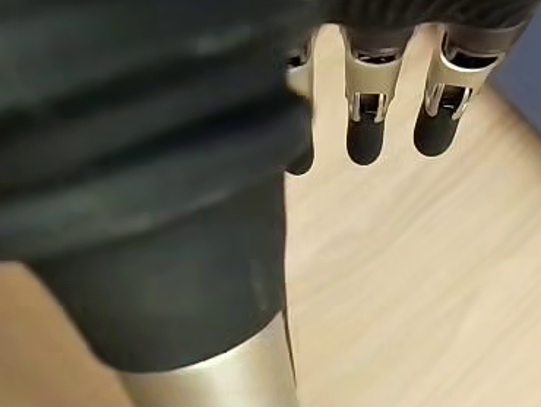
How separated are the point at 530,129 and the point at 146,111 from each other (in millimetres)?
508

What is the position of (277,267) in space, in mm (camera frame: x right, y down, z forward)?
(1, 10, 69)

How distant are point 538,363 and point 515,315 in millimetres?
52

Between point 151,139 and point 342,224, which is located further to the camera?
point 342,224

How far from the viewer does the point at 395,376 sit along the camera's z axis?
399mm

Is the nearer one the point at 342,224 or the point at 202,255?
the point at 202,255

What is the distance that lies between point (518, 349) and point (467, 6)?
431 mm

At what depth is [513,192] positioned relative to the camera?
0.460 m

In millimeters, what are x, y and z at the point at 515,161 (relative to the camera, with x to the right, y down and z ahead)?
(245, -41, 465)

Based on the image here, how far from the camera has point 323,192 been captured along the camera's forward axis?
0.420 metres

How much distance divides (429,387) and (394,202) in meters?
0.173

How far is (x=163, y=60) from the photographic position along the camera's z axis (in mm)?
49

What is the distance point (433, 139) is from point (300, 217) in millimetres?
237

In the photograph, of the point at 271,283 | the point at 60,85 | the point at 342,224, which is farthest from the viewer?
the point at 342,224

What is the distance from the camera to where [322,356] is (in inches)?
15.32

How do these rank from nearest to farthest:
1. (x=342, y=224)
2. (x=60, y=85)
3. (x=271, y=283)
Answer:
1. (x=60, y=85)
2. (x=271, y=283)
3. (x=342, y=224)

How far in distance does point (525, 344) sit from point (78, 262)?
1.582ft

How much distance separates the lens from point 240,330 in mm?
61

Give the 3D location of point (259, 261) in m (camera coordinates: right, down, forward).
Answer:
(-0.002, 0.008, 0.063)

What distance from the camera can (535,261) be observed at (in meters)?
0.451

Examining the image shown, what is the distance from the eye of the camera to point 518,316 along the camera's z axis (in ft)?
1.426

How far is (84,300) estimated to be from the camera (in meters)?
0.053
